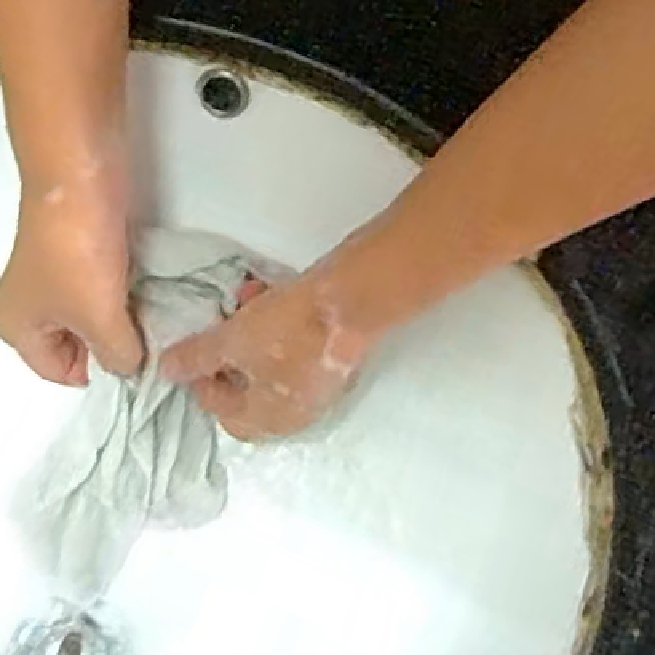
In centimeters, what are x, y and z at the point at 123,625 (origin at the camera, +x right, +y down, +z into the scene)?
(-10.7, 15.2, 49.9)

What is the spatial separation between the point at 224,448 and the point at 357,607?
106mm

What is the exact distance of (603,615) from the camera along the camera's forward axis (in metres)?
0.375

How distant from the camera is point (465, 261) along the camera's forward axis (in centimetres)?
35.9

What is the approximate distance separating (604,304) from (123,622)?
294 mm

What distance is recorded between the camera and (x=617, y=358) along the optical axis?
1.328 feet

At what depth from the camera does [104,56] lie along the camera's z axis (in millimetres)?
380

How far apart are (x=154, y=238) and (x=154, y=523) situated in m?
0.153

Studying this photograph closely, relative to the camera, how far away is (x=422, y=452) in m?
0.481

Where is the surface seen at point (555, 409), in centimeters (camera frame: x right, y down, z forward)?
(10.5, 3.6, 44.1)

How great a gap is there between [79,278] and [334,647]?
22.6 centimetres

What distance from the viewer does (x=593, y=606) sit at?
0.386 meters

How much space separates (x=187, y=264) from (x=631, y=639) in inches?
10.10

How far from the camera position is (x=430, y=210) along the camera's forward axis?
1.222 ft

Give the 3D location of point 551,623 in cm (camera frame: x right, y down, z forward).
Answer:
(9.8, 12.8, 43.6)

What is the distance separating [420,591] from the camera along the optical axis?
0.475 meters

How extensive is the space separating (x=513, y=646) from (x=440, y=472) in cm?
8.3

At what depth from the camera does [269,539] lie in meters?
0.505
